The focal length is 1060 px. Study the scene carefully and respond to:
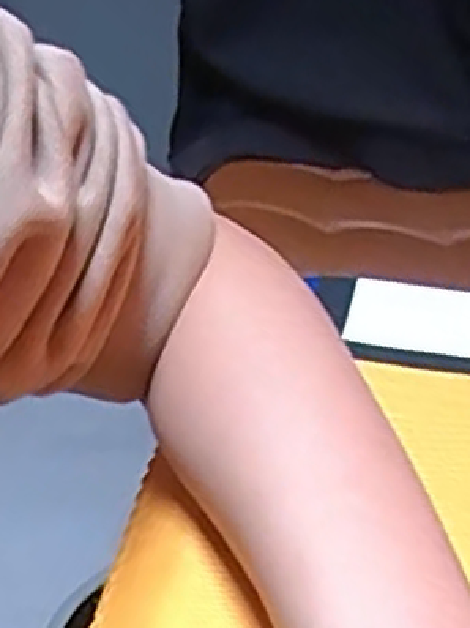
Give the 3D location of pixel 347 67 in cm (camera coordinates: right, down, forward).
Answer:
(13.4, -29.2, 125.1)

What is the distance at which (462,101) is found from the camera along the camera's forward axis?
4.174 feet

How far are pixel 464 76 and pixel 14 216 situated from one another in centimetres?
108.6

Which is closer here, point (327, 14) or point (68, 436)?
point (327, 14)

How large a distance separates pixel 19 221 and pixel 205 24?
113.2 cm

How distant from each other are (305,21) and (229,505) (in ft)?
3.533

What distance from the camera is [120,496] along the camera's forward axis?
1.387 meters

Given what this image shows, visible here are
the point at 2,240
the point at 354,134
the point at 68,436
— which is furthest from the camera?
the point at 68,436

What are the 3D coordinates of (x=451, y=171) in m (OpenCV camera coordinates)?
(0.258, -0.170, 1.254)

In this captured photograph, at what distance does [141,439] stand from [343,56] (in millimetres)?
557

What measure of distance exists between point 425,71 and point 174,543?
40.73 inches

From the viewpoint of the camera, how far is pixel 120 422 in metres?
1.415

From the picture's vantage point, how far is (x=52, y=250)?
270mm

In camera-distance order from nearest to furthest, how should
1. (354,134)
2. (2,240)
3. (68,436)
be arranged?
(2,240)
(354,134)
(68,436)

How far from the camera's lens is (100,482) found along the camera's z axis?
1.400m

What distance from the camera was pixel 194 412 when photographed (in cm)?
29.3

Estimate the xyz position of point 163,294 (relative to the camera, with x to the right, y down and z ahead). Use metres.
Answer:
(-0.021, -0.006, 0.316)

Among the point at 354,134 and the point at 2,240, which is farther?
the point at 354,134

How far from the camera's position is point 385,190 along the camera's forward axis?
1.253 metres

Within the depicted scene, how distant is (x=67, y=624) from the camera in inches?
35.65

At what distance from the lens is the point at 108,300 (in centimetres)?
29.3

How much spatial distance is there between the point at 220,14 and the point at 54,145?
1.121 m

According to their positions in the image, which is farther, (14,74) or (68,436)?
(68,436)
